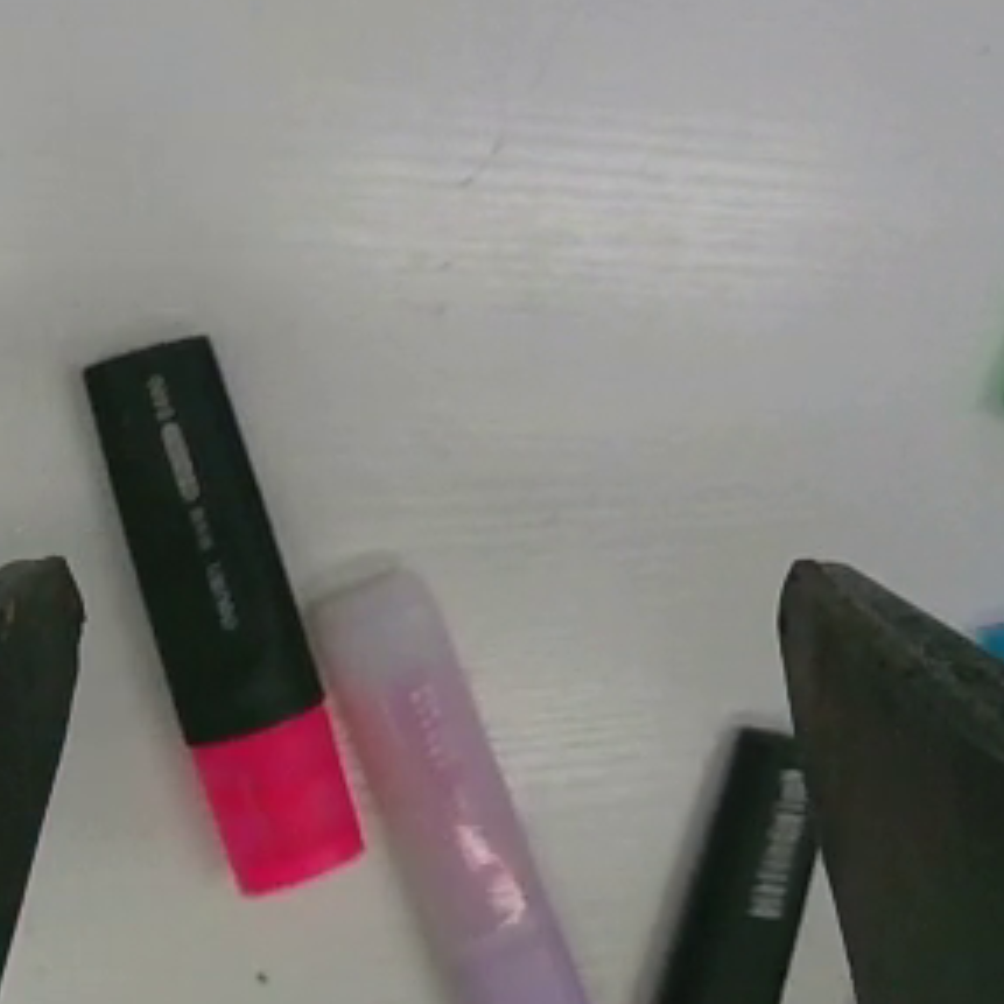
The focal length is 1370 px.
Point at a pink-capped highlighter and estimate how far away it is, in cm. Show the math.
Pixel: (187, 498)
Edge pixels: (140, 350), (304, 878)
Apparent size = √((304 − 140)² + (878 − 350)²) = 553 px
Real size ≈ 10.4 cm
Distance = focal length × real size ÷ apparent size = 1370 × 10.4 ÷ 553 = 25.8 cm
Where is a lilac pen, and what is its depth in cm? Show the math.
Pixel: (397, 683)
Edge pixels: (404, 872), (518, 828)
Apparent size = √((518 − 404)² + (872 − 828)²) = 122 px
Real size ≈ 2.5 cm
Distance = focal length × real size ÷ apparent size = 1370 × 2.5 ÷ 122 = 28.1 cm
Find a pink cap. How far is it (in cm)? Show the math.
Pixel: (274, 785)
Edge pixels: (219, 824), (345, 782)
Apparent size = √((345 − 219)² + (824 − 782)²) = 133 px
Real size ≈ 2.5 cm
Distance = focal length × real size ÷ apparent size = 1370 × 2.5 ÷ 133 = 25.8 cm
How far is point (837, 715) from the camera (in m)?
0.131
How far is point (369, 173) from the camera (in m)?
0.266
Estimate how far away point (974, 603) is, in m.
0.319
